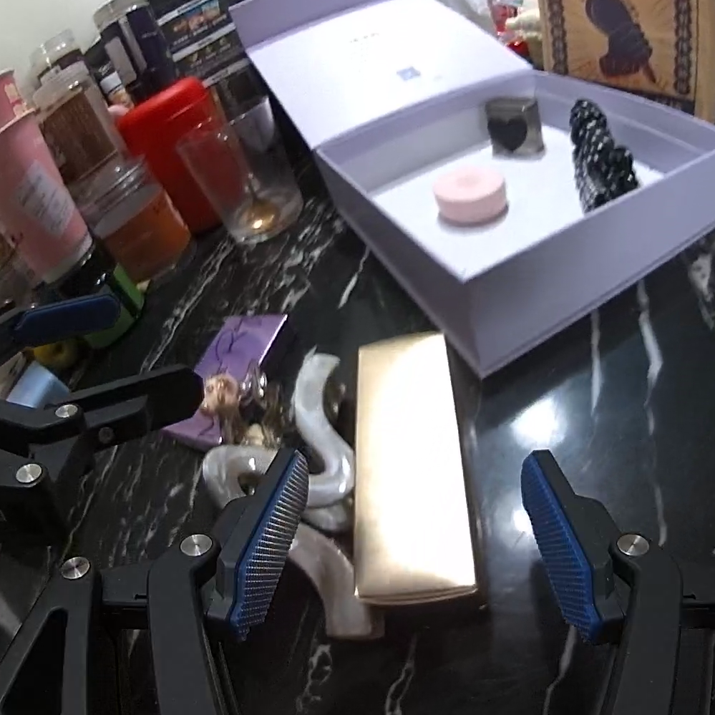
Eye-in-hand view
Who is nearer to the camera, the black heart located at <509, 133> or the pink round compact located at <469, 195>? From the camera's viewpoint, the closer of the black heart located at <509, 133> and the pink round compact located at <469, 195> is the pink round compact.
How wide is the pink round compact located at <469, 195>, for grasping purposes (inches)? The width across the pink round compact located at <469, 195> works out to 1.9 in.
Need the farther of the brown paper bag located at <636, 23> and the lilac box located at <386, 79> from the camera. Ranking the brown paper bag located at <636, 23> and the lilac box located at <386, 79> by depth, the farther comes out as the lilac box.
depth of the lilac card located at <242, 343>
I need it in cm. From the lens, the lilac card located at <242, 343> is about 24.7 cm away.
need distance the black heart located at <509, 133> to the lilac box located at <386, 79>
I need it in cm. The real-world distance between the black heart located at <509, 133> and the lilac box located at <386, 79> is approximately 12.2 cm.
